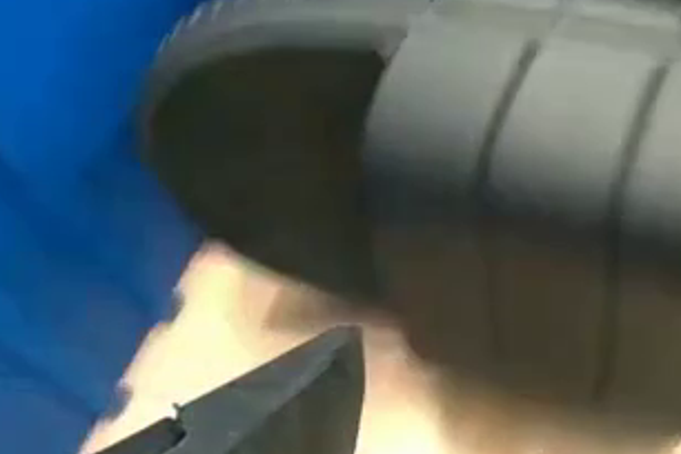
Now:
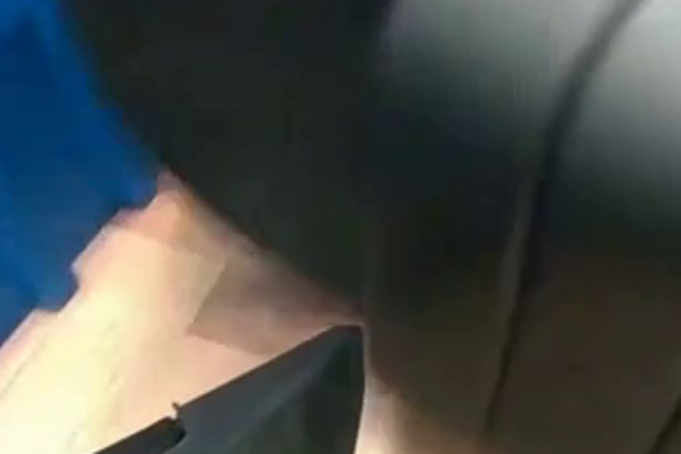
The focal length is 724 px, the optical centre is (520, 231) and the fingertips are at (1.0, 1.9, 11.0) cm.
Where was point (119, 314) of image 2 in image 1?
[213, 321]
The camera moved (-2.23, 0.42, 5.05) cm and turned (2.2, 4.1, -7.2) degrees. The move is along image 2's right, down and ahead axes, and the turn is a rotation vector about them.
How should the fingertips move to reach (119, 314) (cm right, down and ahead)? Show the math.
Match in image 1: (213, 321)
Lens distortion: small, but the shift is too small to rely on once the turn is undone
Estimated depth ≈ 17.0 cm
Right of the camera = (x − centre x) × depth ÷ focal length = (119 − 520) × 17.0 ÷ 724 = -9.4 cm
Down from the camera = (y − centre y) × depth ÷ focal length = (314 − 231) × 17.0 ÷ 724 = 1.9 cm
From the fingertips = (right, down, depth) − fingertips = (-9.4, 1.9, 17.0) − (1.0, 1.9, 11.0) = (-10.4, 0.0, 6.0) cm
Between the fingers? no
